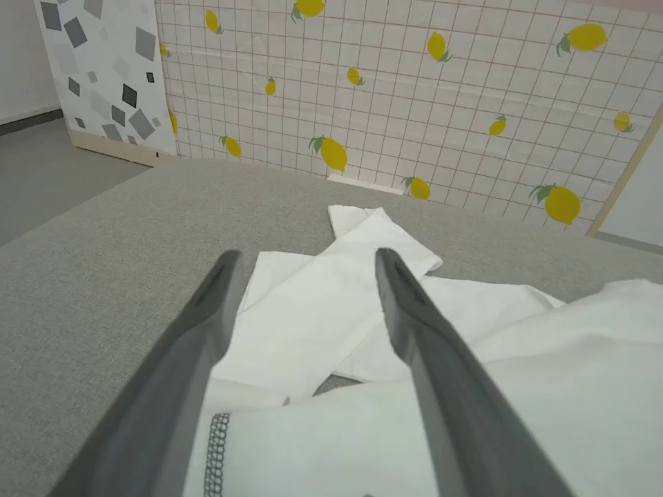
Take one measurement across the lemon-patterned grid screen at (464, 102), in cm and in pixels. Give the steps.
True span ≈ 120.7 cm
Opposite edges: (163, 66), (650, 125)
Apparent span = √((650 − 163)² + (125 − 66)²) = 491 px
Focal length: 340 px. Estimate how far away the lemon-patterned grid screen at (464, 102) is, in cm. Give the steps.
Distance from the camera = focal length × true span / apparent span = 340 × 120.7 / 491 = 83.6 cm
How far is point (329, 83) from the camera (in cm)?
86.3
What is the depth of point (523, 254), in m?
0.337
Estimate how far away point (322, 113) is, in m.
0.910
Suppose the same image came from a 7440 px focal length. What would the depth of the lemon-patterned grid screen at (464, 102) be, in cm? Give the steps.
Distance from the camera = focal length × true span / apparent span = 7440 × 120.7 / 491 = 1828.9 cm
